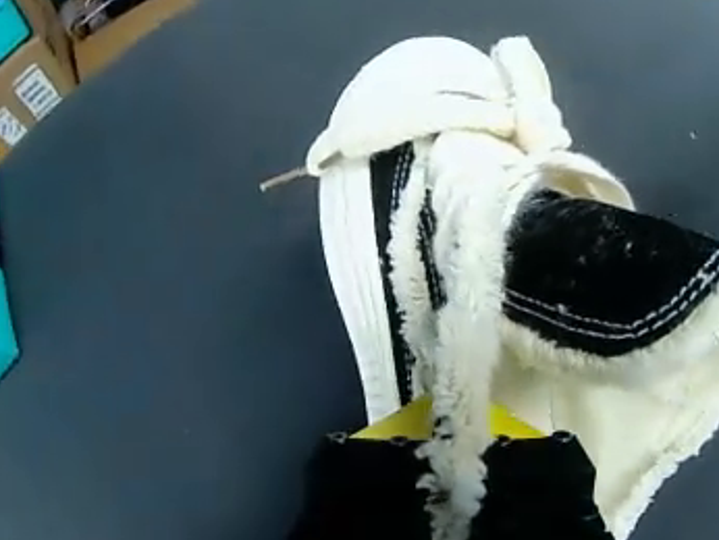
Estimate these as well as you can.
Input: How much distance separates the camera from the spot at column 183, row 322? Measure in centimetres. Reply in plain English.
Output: In camera coordinates, the spot at column 183, row 322 has a depth of 25.6 centimetres.
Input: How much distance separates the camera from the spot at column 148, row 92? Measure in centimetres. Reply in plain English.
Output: In camera coordinates, the spot at column 148, row 92 has a depth of 34.2 centimetres.
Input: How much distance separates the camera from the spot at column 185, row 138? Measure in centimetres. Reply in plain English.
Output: In camera coordinates, the spot at column 185, row 138 has a depth of 31.1 centimetres.
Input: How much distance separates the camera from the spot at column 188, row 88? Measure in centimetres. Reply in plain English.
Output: In camera coordinates, the spot at column 188, row 88 has a depth of 33.3 centimetres.
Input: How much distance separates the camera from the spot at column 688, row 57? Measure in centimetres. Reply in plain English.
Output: In camera coordinates, the spot at column 688, row 57 has a depth of 28.3 centimetres.
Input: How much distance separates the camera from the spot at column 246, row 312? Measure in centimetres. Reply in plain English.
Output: In camera coordinates, the spot at column 246, row 312 has a depth of 25.3 centimetres.
